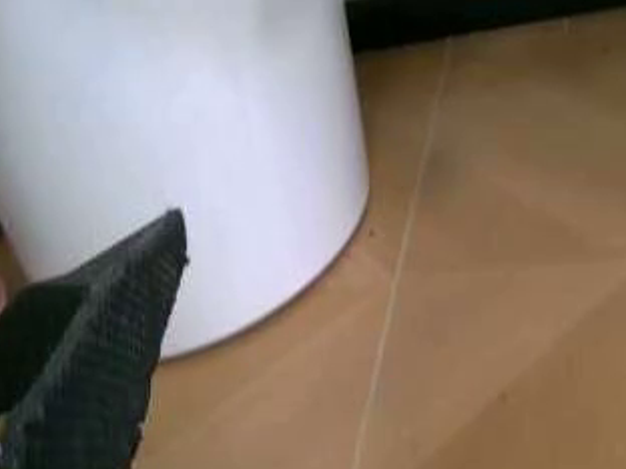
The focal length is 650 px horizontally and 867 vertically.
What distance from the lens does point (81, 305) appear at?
0.093 metres

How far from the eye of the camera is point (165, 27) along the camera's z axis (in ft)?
1.575

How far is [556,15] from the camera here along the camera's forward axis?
0.881 metres

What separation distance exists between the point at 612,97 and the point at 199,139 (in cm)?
45.7

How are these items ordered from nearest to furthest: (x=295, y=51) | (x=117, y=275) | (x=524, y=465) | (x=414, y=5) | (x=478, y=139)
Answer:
1. (x=117, y=275)
2. (x=524, y=465)
3. (x=295, y=51)
4. (x=478, y=139)
5. (x=414, y=5)

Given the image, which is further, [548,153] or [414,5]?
[414,5]

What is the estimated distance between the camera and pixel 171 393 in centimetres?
56.3

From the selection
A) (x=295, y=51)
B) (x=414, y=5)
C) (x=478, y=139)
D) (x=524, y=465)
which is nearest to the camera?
(x=524, y=465)

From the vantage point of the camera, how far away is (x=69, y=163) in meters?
0.517

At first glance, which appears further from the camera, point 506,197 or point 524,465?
point 506,197

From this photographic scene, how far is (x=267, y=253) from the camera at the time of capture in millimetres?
569

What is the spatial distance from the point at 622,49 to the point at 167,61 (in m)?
0.558

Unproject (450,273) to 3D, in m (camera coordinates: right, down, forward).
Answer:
(0.120, 0.025, 0.564)

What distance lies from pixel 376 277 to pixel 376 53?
44.4cm

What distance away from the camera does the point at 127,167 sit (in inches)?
20.25

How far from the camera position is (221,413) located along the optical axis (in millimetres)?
529

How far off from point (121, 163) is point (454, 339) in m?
0.275

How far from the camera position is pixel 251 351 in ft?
1.872

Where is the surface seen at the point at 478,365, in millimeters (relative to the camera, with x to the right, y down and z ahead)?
(125, 74, 482)

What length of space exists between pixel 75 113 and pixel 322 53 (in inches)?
7.98

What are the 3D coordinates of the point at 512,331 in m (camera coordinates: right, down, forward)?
(0.155, 0.057, 0.493)

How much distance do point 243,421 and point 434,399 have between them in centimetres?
14.9

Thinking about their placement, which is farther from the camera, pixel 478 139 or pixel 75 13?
pixel 478 139
